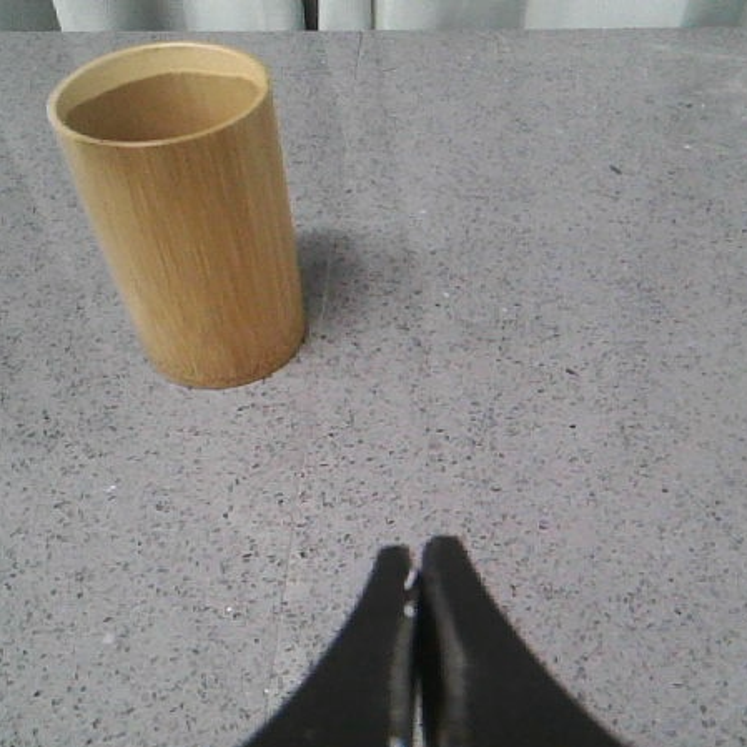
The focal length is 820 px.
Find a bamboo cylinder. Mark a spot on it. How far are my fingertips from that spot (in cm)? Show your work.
Where the fingertips would meet: at (438, 604), depth ≈ 11.7 cm
Bamboo cylinder: at (213, 165), depth ≈ 30.1 cm
Ahead = object depth − fingertip depth = 30.1 − 11.7 = 18.4 cm
Right of the fingertips ≈ -7.7 cm
Down from the fingertips ≈ -11.0 cm
Straight-line distance = √(ahead² + right² + down²) = √(18.4² + (-7.7)² + (-11.0)²) = 22.8 cm
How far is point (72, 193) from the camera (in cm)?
49.1
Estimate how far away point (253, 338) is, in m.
0.369
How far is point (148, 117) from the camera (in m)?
0.349
